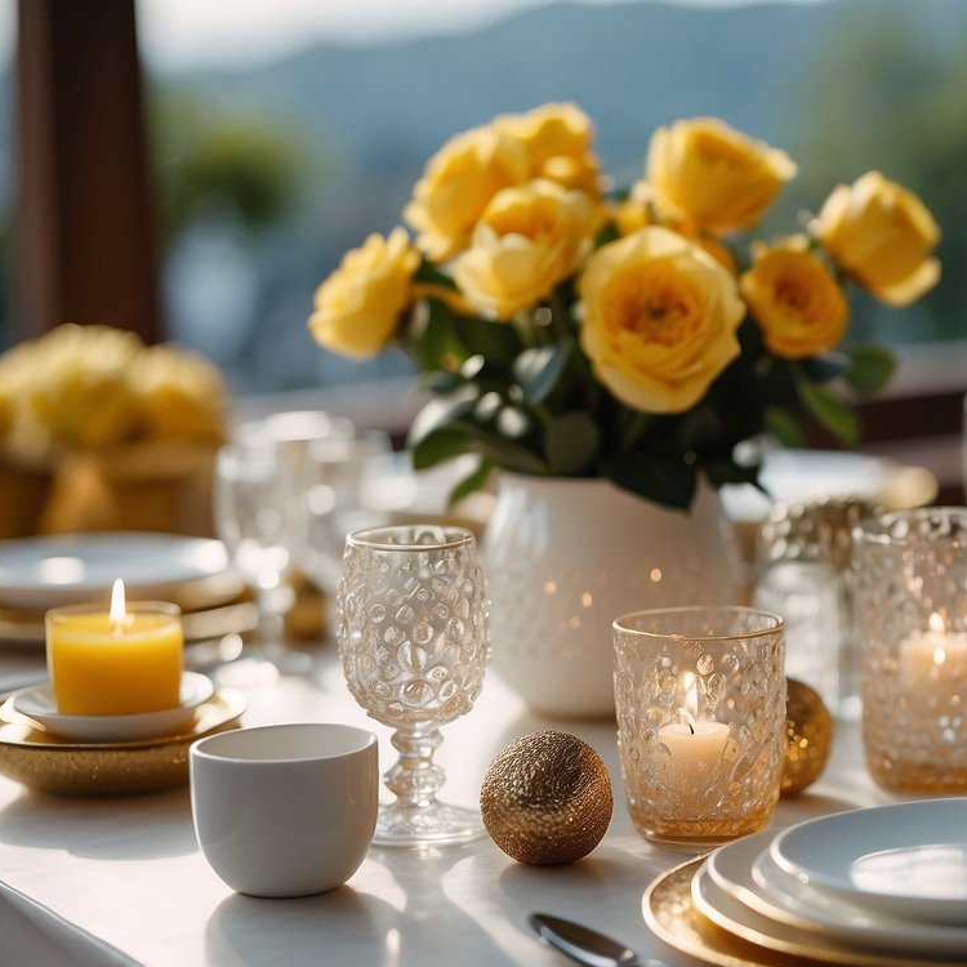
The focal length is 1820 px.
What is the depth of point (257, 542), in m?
1.52
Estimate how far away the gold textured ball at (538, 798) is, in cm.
100.2
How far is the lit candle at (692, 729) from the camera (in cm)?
103.0
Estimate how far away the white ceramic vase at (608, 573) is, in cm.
134.5
